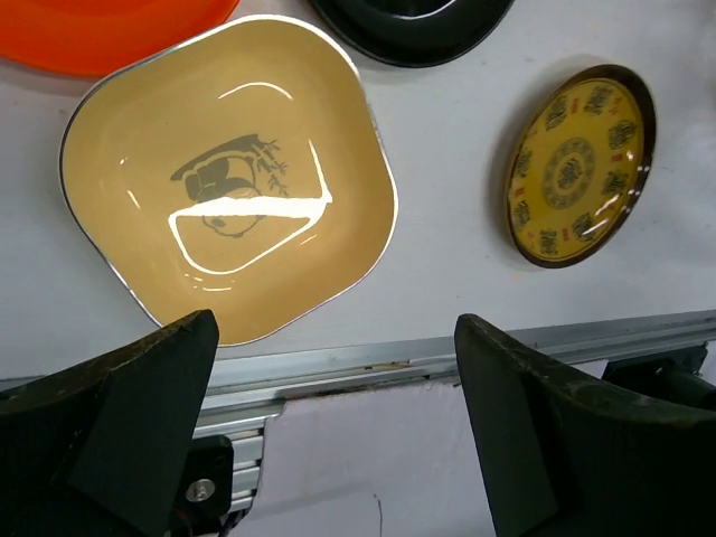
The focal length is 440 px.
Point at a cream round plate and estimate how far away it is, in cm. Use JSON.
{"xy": [227, 179], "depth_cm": 23.6}
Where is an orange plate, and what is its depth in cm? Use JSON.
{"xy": [85, 38], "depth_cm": 18.1}
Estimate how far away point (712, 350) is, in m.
0.580
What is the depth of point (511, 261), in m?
0.356
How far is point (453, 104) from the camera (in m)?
0.277
